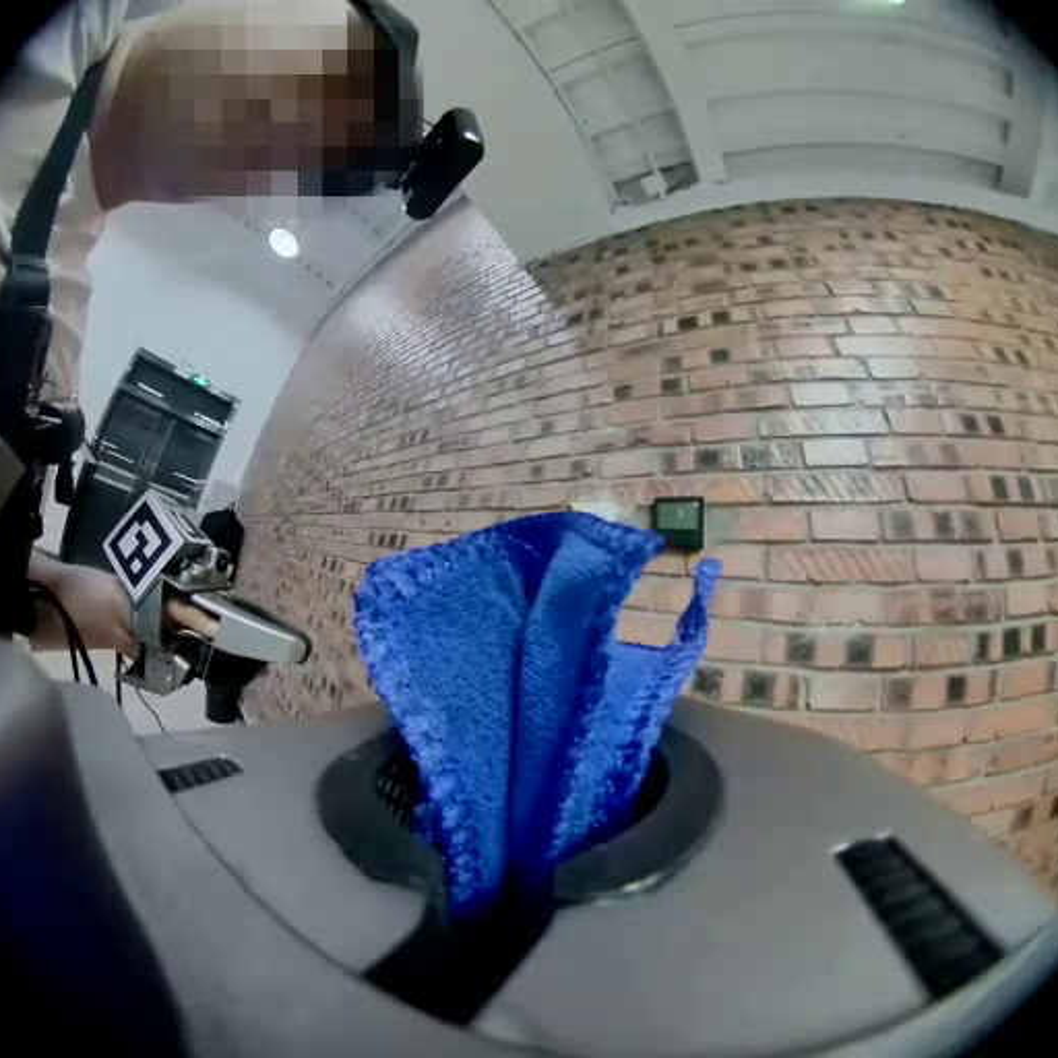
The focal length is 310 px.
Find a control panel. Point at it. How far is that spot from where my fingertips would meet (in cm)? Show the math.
Where the fingertips would meet: at (525, 672), depth ≈ 10.7 cm
Control panel: at (678, 519), depth ≈ 53.2 cm
Forward = object depth - fingertip depth = 53.2 - 10.7 = 42.5 cm
Right of the fingertips ≈ 24.6 cm
Down from the fingertips ≈ -6.3 cm
Distance = √(forward² + right² + down²) = √(42.5² + 24.6² + (-6.3)²) = 49.5 cm
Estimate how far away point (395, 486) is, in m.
1.048
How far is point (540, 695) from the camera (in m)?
0.073
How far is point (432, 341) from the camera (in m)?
1.295
